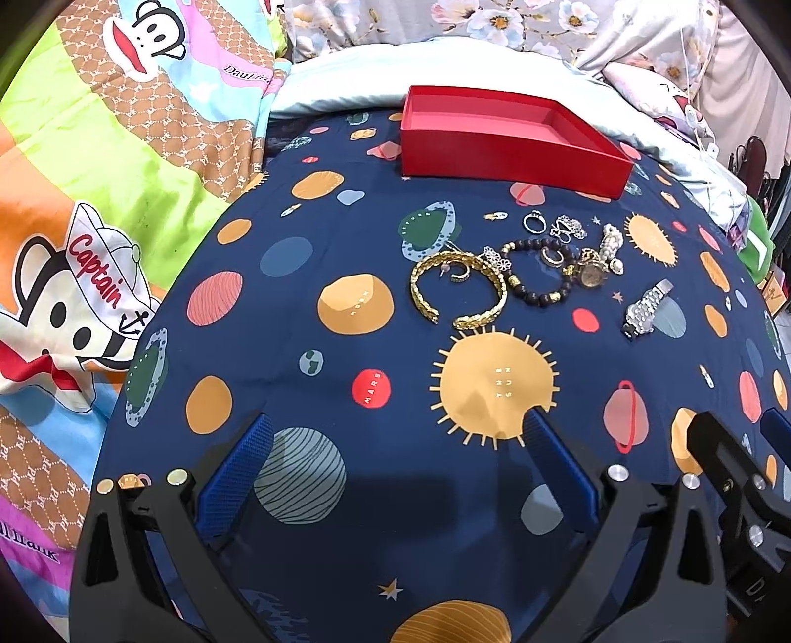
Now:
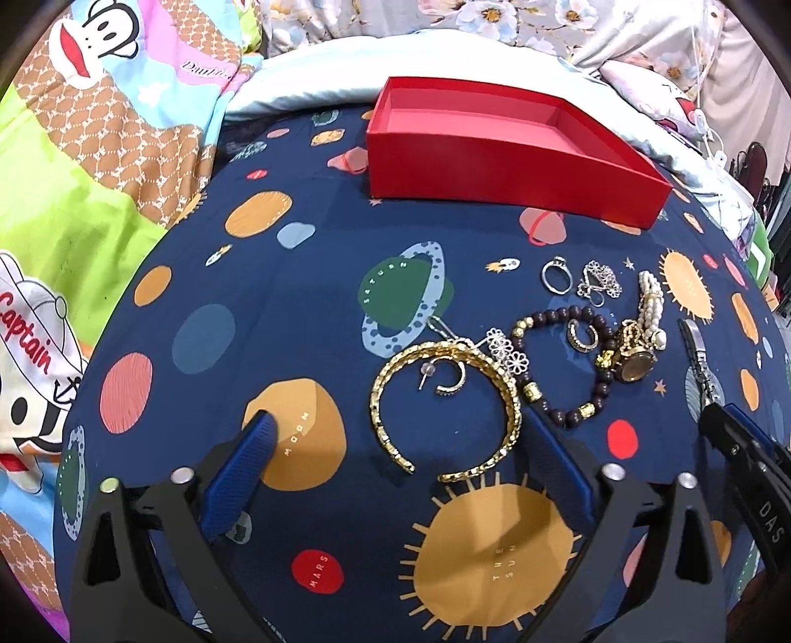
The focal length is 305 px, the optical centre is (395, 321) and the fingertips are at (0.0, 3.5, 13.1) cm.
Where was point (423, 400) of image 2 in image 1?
[443, 284]
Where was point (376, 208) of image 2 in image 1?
[407, 182]
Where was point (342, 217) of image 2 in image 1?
[383, 187]
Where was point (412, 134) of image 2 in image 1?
[431, 130]
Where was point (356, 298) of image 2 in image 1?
[397, 231]
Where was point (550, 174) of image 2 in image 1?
[537, 159]
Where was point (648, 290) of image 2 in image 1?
[608, 233]
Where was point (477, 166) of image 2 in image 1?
[481, 154]
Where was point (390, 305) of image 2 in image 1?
[419, 235]
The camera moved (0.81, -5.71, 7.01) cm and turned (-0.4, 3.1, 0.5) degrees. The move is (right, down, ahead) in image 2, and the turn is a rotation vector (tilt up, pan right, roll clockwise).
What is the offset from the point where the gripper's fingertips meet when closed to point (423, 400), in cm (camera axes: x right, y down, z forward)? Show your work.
Same point in image 1: (443, 284)
Lens distortion: small
Corrected for the turn = (443, 284) rotated by (0.4, -3.1, -0.5) degrees = (426, 282)
Shift in y = 282 - 400 = -118 px
Pixels from centre = 282 - 321 = -39 px
Depth = (focal length · move down - pixels from centre · move ahead) / shift = (305 · (-5.71) - (-39) · 7.01) / (-118) = (-1741.55 - (-273.39)) / (-118) = -1468.16 / (-118) = 12.4 cm
Right of the camera = (x - centre x) · depth / focal length = (423 - 395) · 12.4 / 305 = 1.1 cm
Down from the camera = (y - centre y) · depth / focal length = (400 - 321) · 12.4 / 305 = 3.2 cm
From the fingertips = (right, down, depth) - fingertips = (1.1, 3.2, 12.4) - (0.0, 3.5, 13.1) = (1.1, -0.3, -0.7) cm
Is that point where the fingertips would close? yes
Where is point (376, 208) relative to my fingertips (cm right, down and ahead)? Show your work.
Same point in image 1: (407, 182)
Lens distortion: too large to triangulate
Estimated depth ≈ 19.2 cm
Right of the camera ≈ -1.2 cm
Down from the camera ≈ -7.5 cm
From the fingertips = (right, down, depth) - fingertips = (-1.2, -7.5, 19.2) - (0.0, 3.5, 13.1) = (-1.2, -11.0, 6.1) cm
Is that point where the fingertips would close? no
